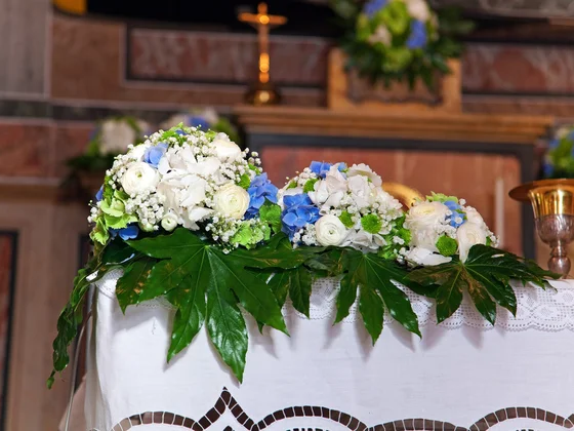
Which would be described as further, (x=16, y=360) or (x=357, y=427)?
(x=16, y=360)

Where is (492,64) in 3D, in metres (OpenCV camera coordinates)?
(1.09, -0.80, 5.23)

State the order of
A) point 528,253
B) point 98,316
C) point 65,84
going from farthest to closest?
1. point 65,84
2. point 528,253
3. point 98,316

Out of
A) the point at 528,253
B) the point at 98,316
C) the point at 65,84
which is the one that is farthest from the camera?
the point at 65,84

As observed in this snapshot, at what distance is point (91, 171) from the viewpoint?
14.8 ft

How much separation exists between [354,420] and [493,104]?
363cm

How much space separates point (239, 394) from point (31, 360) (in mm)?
3176

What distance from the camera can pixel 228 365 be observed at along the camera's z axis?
1.76 metres

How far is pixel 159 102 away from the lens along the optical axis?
16.5 ft

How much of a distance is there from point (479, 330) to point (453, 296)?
117 millimetres

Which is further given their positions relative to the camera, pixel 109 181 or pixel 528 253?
pixel 528 253

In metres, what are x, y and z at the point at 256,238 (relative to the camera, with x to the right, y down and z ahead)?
(-0.06, 0.04, 1.82)

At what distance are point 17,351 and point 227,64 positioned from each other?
1787 mm

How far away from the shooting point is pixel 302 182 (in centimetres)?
197

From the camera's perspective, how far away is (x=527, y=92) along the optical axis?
5.21 meters

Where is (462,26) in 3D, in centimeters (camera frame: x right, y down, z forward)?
(84, -91, 472)

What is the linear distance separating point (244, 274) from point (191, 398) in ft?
0.79

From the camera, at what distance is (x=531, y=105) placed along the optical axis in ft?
17.0

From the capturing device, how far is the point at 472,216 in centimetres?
199

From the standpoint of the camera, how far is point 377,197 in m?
1.92

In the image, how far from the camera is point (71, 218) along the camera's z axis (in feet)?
16.1

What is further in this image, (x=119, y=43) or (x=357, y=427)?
(x=119, y=43)

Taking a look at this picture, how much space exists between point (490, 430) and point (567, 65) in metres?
3.82
